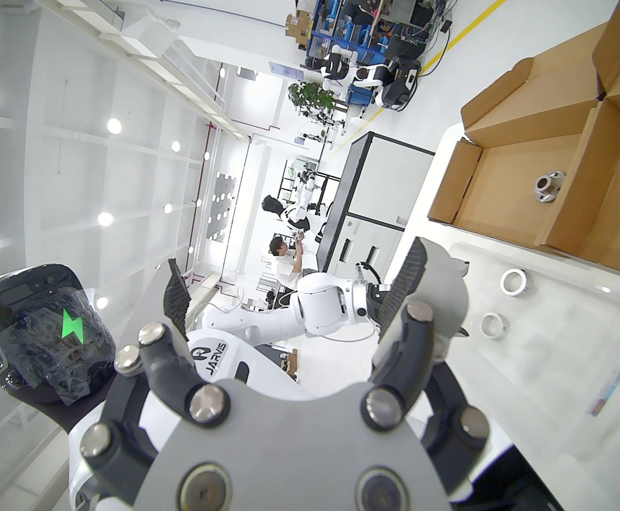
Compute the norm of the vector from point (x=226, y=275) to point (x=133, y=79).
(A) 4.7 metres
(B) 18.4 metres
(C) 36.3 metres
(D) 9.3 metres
A
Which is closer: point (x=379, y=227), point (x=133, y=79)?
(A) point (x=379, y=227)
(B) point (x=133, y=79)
A
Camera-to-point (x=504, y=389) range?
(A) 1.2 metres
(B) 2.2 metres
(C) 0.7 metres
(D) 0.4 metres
D
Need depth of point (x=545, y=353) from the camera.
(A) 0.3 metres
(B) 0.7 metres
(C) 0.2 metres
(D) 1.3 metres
A
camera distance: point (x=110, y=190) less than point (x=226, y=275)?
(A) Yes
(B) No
A
